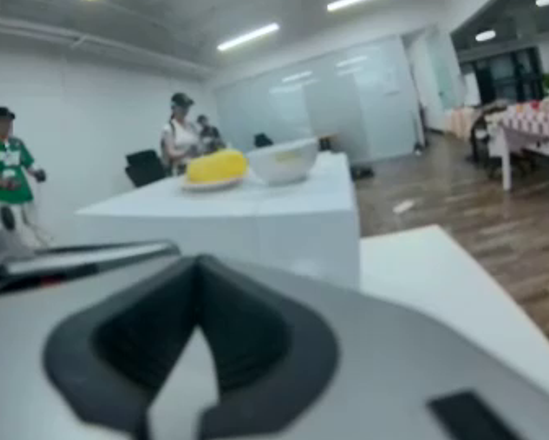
Measured from the camera, the closer of the spot at (21, 93) and the spot at (323, 66) is the spot at (21, 93).
The segment joining the spot at (323, 66) and the spot at (21, 93) has a length of 5.36 m.
Looking through the camera, the spot at (289, 13) is about 4.19 m away.
distance from the spot at (88, 13) to the spot at (362, 258) is roughly 4.28 m
The estimated distance from the spot at (289, 13) to the spot at (414, 72) is 2.92 m.
